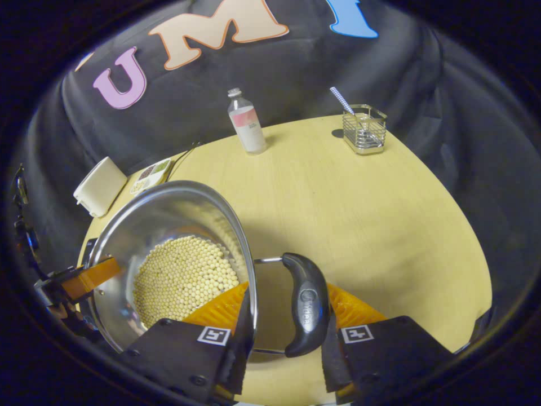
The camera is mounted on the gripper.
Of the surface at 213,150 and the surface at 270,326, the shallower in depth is the surface at 270,326.
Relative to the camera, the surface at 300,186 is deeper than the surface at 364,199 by 56 mm.
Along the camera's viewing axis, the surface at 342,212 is 276 mm out.
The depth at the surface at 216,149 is 533 mm.
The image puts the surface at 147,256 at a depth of 221 mm.
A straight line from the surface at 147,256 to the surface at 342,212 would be 323 mm long.
